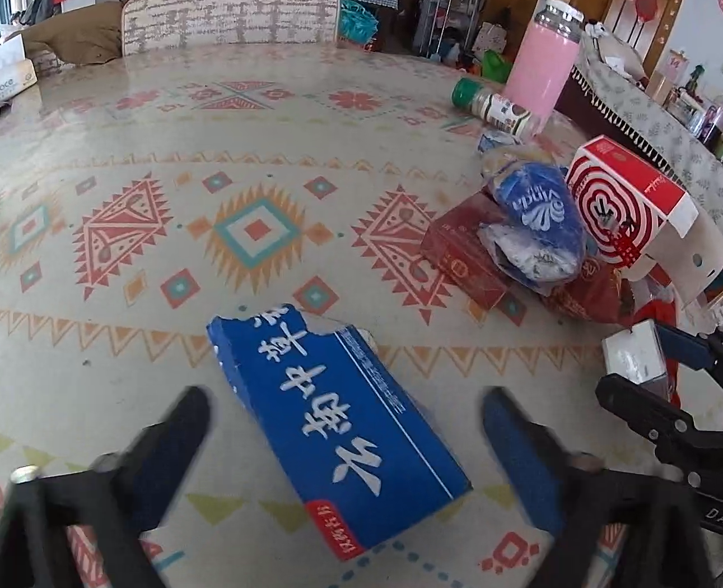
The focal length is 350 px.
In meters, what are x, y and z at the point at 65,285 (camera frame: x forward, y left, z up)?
(0.145, 0.170, 0.005)

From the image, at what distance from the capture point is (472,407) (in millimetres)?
151

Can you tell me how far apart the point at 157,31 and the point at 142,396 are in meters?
0.639

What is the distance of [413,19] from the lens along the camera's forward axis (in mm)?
3043

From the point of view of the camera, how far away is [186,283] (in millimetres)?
162

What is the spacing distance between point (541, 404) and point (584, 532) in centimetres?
12.6

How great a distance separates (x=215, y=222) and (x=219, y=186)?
0.120ft

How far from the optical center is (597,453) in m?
0.143

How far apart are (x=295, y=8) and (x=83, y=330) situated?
0.613 metres

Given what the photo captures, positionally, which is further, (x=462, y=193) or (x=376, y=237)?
(x=462, y=193)

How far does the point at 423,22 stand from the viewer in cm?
284.4

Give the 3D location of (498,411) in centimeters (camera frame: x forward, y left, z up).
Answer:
(9.6, -4.2, -3.6)

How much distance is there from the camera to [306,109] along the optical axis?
296mm

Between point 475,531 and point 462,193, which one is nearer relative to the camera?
point 475,531

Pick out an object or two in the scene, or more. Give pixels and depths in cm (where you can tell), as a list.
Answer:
- tissue box (5,79)
- torn blue box (336,425)
- green-capped jar (495,110): 32.8 cm
- patterned counter (123,155): 21.8 cm

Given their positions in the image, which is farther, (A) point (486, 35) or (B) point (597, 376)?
(A) point (486, 35)

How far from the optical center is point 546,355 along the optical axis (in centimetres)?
17.6

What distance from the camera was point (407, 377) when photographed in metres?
0.155
